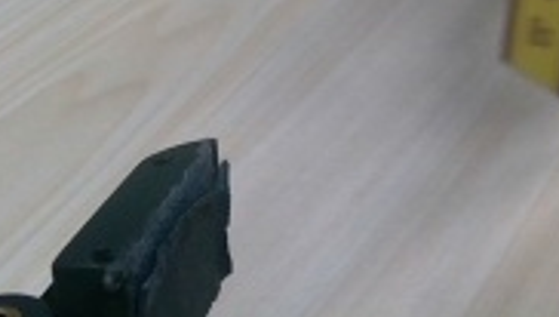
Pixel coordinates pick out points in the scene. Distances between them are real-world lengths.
Input: Report the point-to-point distance between pixel (75, 278) and pixel (474, 238).
Output: The vector from pixel (75, 278) to pixel (474, 238) has a length of 14.1 cm.
Input: Which is at less depth: pixel (376, 1) or pixel (394, 303)?
Output: Of pixel (376, 1) and pixel (394, 303), the camera is closer to pixel (394, 303).
Input: Estimate the camera's range to pixel (520, 106).
Output: Measured from the camera, pixel (520, 106) is 21.3 cm away.
Input: Depth reading at pixel (75, 278)?
Output: Pixel (75, 278) has a depth from the camera of 6.9 cm.
Input: Give me the direct distance from pixel (290, 56) to pixel (520, 106).
Output: Measured point to point, pixel (290, 56) and pixel (520, 106) are 8.1 cm apart.
Input: I want to know how far pixel (290, 56) is from the camera.
Output: From the viewpoint of this photo, pixel (290, 56) is 23.5 cm away.
Input: depth of pixel (333, 161)
Output: From the viewpoint of this photo, pixel (333, 161) is 20.8 cm away.
Input: Now find how far pixel (333, 161) is from pixel (394, 303).
Output: From pixel (394, 303) to pixel (333, 161) it is 5.0 cm.
